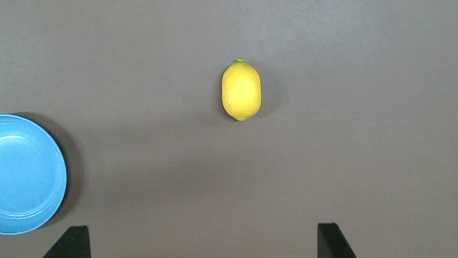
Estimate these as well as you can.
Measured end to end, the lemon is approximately 0.091 meters.
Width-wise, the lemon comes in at 0.056 meters.
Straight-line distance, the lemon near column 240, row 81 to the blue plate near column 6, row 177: 0.415 meters.
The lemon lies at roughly 0.560 meters from the camera.
